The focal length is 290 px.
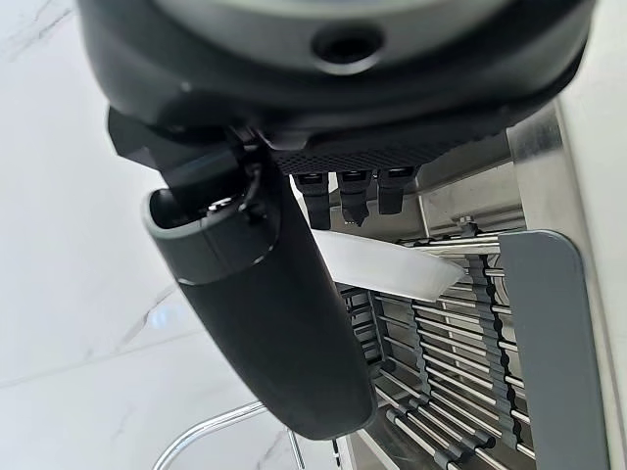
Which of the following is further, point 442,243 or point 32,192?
point 32,192

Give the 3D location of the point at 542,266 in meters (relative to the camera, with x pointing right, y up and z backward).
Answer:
(0.096, -0.008, -0.123)

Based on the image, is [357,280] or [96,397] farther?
[96,397]

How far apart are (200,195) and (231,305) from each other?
2.4 centimetres

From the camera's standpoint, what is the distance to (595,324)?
0.113 meters

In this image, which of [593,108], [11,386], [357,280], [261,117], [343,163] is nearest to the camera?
[261,117]

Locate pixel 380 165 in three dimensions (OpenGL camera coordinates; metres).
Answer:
(0.019, 0.022, -0.081)

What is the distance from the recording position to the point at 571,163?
109mm

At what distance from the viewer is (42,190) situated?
444 millimetres

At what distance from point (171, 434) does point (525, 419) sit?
49.5cm

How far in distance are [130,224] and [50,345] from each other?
8.20 inches

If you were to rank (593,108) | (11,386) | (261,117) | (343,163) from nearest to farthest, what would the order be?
(261,117) < (343,163) < (593,108) < (11,386)

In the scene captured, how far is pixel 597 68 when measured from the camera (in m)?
0.096

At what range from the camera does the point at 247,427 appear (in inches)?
20.06

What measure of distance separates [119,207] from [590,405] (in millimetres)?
568

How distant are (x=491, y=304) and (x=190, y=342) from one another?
1.467 ft

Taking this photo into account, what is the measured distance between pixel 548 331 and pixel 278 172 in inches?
5.29

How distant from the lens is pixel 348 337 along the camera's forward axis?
7.7 cm

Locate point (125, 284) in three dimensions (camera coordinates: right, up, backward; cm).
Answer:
(-29.7, -6.0, -47.0)

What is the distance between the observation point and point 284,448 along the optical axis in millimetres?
526

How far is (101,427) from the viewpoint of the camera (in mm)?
449

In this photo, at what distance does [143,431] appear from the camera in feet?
1.526

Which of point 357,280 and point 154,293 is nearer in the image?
point 357,280
